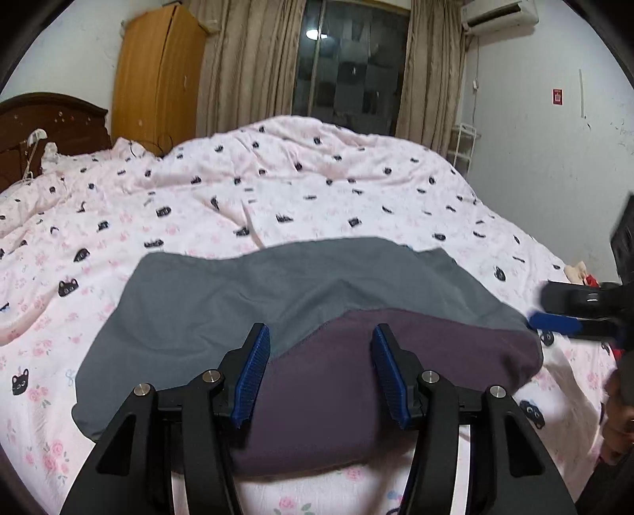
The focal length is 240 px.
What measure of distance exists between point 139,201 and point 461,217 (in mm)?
838

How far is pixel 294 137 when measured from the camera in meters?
0.77

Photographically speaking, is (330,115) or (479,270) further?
(330,115)

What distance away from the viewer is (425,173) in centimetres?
76.0

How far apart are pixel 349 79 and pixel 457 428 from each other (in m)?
2.29

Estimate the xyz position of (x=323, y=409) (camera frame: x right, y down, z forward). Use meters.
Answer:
(0.003, 0.064, 0.097)

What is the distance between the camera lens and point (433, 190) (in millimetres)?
712

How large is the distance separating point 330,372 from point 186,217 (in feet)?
1.32

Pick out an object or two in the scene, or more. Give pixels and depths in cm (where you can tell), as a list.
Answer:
- window [351,67]
- pink bedspread [317,186]: 63.7 cm
- folded garment [301,317]

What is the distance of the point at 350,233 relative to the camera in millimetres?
382

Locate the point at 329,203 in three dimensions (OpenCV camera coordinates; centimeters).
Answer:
(2.5, -13.5, 49.9)

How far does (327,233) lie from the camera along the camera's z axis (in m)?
0.38

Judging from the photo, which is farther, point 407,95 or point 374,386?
point 407,95

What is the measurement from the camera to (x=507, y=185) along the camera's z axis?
51.98 inches

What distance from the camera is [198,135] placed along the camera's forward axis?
171.0 centimetres

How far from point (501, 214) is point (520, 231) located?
3.928 ft

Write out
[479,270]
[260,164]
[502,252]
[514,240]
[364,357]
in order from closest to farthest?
[364,357] → [479,270] → [502,252] → [514,240] → [260,164]

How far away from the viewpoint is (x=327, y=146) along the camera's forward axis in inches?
29.94
